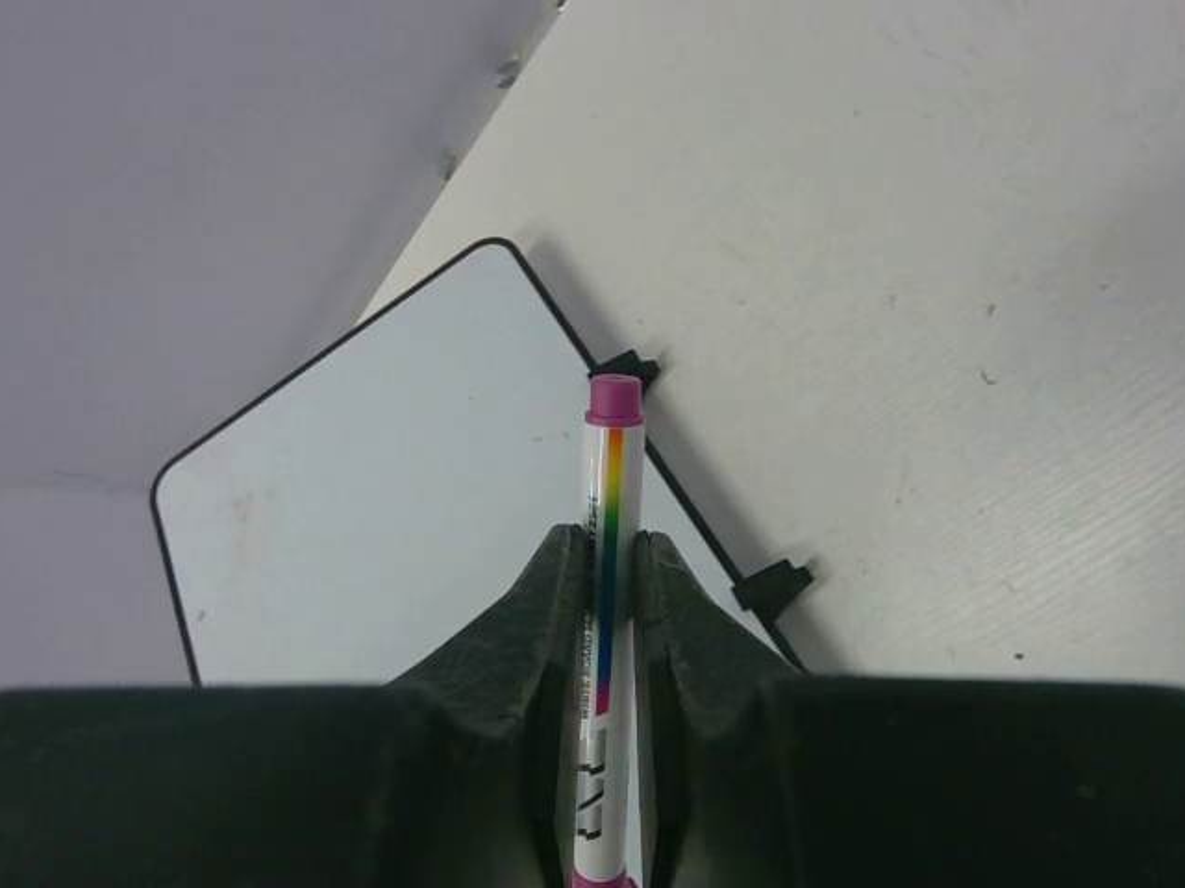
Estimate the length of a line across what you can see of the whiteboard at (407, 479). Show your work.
Physical span ≈ 29.4 cm
Endpoints: (186, 637), (584, 354)
Span in the image = √((584 − 186)² + (637 − 354)²) = 488 px
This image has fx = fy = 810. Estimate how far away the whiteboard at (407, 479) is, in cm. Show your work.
Distance = focal length × physical span / span in the image = 810 × 29.4 / 488 = 48.8 cm
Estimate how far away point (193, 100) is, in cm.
55.9
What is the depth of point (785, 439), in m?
0.41
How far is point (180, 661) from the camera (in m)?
0.85
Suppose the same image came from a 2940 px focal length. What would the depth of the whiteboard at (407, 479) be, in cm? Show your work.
Distance = focal length × physical span / span in the image = 2940 × 29.4 / 488 = 177.1 cm
